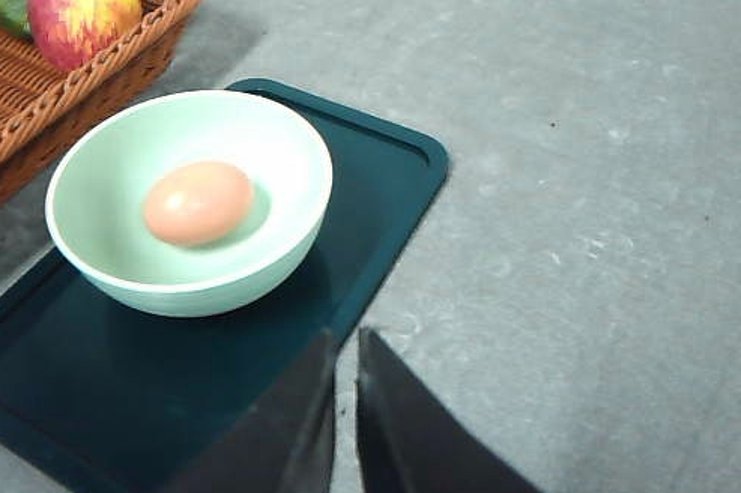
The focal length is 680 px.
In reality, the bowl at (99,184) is 13.0 centimeters wide.
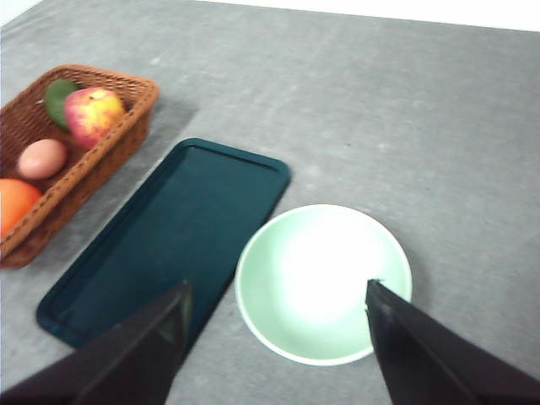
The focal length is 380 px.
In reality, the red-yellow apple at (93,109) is 6.6 centimeters wide.
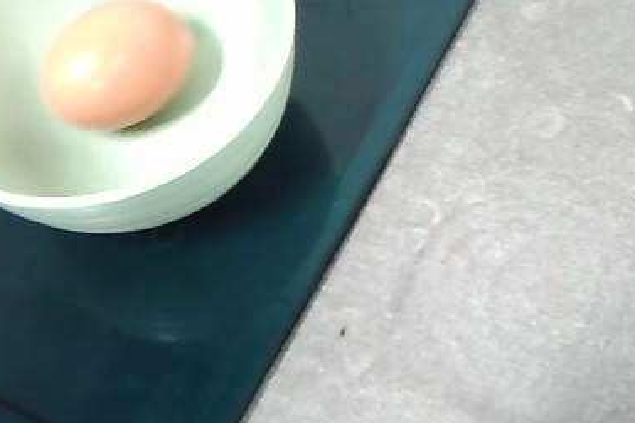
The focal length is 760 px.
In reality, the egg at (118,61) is 5.7 centimeters wide.
